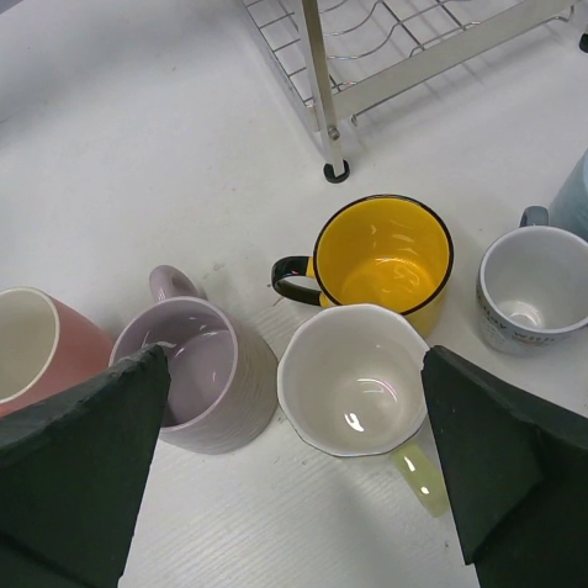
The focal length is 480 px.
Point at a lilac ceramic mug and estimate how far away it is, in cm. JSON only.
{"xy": [226, 395], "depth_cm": 29.1}
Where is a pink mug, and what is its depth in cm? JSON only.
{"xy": [25, 348], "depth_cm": 36.8}
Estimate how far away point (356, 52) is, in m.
0.490
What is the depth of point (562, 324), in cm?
30.8
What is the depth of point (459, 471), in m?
0.118
